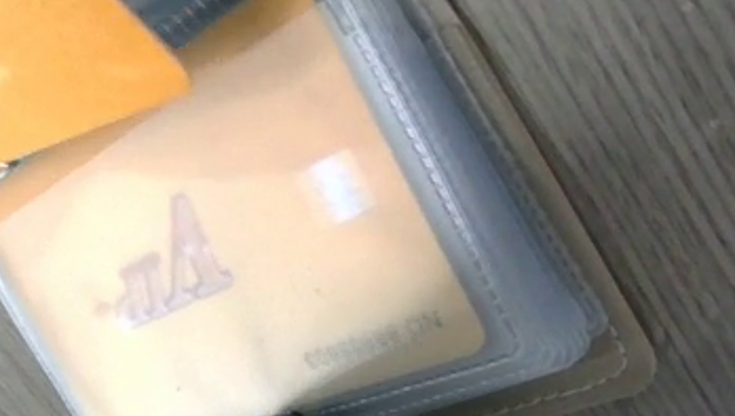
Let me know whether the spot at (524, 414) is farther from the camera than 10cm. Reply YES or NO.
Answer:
YES.
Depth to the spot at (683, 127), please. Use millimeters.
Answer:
About 117mm.
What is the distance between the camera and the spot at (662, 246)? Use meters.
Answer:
0.125m, roughly.
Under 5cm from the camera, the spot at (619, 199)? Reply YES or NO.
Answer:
NO.
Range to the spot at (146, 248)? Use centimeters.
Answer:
Maybe 14.2cm.
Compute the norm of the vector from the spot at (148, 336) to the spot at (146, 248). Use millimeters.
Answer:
Roughly 16mm.
